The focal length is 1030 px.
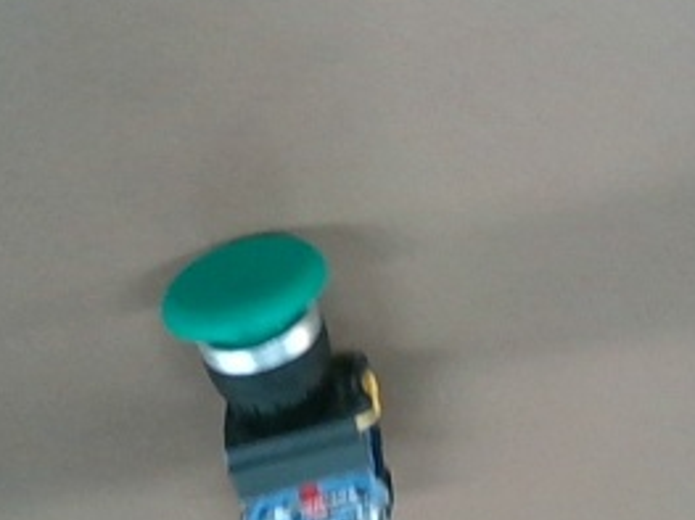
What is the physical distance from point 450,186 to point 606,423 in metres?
0.08

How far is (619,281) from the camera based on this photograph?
10.00 inches

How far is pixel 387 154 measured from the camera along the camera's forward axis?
239 millimetres

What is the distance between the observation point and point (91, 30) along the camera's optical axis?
0.735 ft

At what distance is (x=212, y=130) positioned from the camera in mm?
235

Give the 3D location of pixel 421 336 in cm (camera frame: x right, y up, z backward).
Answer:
(1.9, -1.9, -25.9)

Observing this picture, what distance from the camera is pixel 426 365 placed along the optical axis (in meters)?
0.26

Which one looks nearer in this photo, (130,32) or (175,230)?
(130,32)

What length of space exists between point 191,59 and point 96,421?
98 millimetres

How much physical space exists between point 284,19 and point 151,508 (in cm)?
13.6

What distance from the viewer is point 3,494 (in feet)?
0.90

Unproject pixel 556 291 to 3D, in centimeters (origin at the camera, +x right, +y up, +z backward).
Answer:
(5.2, -0.8, -25.5)

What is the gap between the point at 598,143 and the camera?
0.784 ft

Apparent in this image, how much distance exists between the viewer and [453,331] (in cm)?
25.8

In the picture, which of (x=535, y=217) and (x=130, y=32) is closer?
(x=130, y=32)

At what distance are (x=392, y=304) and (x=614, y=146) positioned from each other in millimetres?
66

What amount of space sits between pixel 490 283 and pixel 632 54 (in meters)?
0.06

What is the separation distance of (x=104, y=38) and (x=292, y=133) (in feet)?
0.15

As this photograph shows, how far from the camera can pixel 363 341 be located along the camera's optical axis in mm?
259

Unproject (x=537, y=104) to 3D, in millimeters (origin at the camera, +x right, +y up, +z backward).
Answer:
(44, 36, -235)
